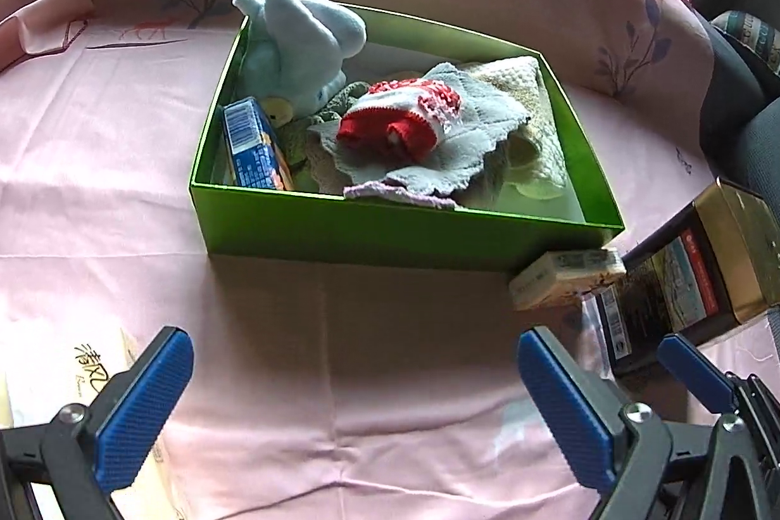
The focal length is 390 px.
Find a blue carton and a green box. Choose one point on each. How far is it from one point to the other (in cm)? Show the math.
Blue carton: at (251, 142), depth ≈ 20.9 cm
Green box: at (359, 237), depth ≈ 21.4 cm
Offset across the image ≈ 8.0 cm
Depth offset = 21.4 - 20.9 = 0.5 cm
Total distance = √(offset across the image² + depth offset²) = √(8.0² + 0.5²) = 8.0 cm
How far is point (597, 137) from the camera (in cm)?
40.3
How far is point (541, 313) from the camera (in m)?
0.255
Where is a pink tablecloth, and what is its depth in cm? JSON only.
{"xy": [333, 376], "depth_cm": 20.5}
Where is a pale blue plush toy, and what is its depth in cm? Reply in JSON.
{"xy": [302, 53], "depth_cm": 22.9}
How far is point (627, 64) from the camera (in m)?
0.454
